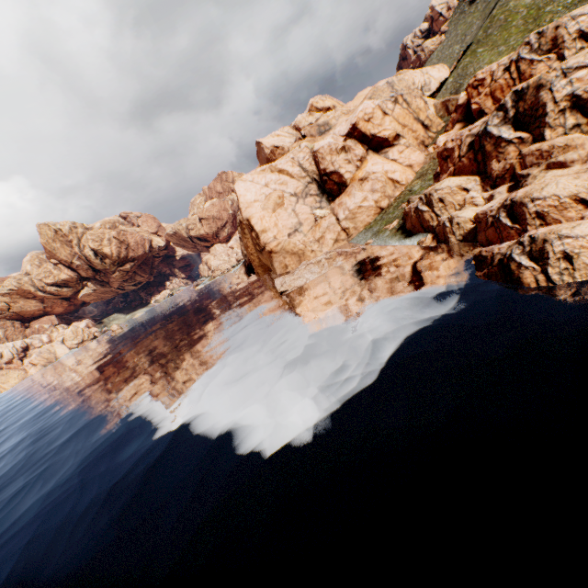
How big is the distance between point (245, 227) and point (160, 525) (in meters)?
51.2

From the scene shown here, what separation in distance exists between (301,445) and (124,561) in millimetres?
7946

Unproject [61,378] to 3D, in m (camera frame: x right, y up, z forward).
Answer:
(-49.07, -17.90, 61.94)

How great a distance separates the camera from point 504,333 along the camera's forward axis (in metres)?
12.8

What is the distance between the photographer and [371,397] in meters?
13.2

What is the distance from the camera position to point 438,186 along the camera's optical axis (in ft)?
96.4

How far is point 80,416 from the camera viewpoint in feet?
102

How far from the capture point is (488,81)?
150 ft

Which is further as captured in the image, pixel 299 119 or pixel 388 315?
pixel 299 119

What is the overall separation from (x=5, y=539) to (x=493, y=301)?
29728 mm

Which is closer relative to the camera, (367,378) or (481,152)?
(367,378)

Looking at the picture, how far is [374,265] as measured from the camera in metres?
31.3

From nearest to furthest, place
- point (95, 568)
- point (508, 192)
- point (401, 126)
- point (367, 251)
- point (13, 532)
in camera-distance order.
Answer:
point (95, 568), point (13, 532), point (508, 192), point (367, 251), point (401, 126)

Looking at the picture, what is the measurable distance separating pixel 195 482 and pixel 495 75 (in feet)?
205

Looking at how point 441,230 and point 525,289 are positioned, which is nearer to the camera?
point 525,289

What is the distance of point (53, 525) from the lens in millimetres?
15523

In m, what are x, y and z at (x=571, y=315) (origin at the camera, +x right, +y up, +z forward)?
(11.34, -0.88, 12.00)

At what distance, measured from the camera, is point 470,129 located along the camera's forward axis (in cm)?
2997

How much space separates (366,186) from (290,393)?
4503cm

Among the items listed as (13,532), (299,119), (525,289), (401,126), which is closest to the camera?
(525,289)

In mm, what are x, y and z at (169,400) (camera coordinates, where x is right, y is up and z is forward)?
(-10103, -8612, 23859)

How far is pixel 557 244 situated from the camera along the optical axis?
47.2 feet

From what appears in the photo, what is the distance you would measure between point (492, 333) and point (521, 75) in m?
48.2
